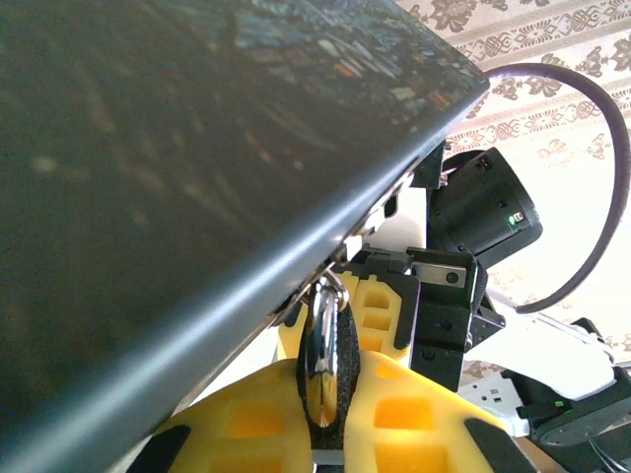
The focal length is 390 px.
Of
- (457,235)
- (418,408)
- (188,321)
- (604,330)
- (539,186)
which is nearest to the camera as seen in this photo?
(188,321)

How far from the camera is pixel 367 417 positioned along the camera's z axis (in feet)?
0.21

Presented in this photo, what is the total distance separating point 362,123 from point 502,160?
0.19 meters

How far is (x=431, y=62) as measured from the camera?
0.344 ft

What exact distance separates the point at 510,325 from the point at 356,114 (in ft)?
0.98

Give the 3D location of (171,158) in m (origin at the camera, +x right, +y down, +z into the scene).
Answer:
(-0.021, -0.011, 0.054)

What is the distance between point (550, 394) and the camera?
1.409 feet

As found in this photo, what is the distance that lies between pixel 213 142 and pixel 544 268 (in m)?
0.84

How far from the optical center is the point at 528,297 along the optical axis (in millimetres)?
773

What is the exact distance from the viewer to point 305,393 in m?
0.07

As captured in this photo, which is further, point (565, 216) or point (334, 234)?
point (565, 216)

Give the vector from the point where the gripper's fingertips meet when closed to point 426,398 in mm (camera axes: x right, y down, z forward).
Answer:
(18, -5, -23)

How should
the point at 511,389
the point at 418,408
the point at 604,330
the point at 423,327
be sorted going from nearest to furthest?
the point at 418,408
the point at 423,327
the point at 511,389
the point at 604,330

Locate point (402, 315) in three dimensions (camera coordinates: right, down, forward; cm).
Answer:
(3.3, 3.1, 15.1)

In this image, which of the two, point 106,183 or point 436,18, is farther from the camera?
point 436,18

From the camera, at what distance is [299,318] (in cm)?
15.1

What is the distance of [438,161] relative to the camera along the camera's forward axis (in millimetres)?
165

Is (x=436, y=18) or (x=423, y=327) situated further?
(x=436, y=18)

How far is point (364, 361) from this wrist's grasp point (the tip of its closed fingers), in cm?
1.3

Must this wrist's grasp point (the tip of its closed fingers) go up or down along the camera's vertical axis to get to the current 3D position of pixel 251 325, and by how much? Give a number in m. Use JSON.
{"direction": "up", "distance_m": 0.021}

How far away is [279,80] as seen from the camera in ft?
0.23

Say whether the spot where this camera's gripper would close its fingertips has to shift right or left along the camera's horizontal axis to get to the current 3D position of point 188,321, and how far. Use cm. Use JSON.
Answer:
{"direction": "left", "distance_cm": 1.7}

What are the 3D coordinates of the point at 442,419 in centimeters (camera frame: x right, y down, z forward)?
(2.1, 3.0, 6.4)

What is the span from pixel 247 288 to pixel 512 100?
73.5cm

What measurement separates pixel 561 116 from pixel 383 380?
748mm

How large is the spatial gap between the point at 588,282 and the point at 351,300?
788mm

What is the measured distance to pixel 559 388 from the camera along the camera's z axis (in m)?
0.40
